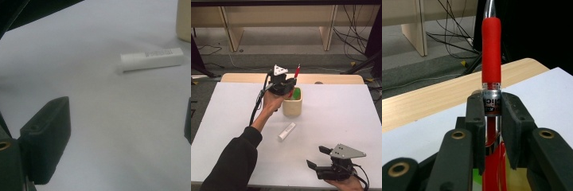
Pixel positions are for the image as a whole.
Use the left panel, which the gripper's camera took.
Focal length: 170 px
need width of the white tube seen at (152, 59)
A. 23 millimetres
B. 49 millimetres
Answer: A.
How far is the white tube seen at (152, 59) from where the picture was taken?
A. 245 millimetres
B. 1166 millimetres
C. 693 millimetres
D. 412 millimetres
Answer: A.
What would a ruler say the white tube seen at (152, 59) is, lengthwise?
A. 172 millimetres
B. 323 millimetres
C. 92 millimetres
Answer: C.
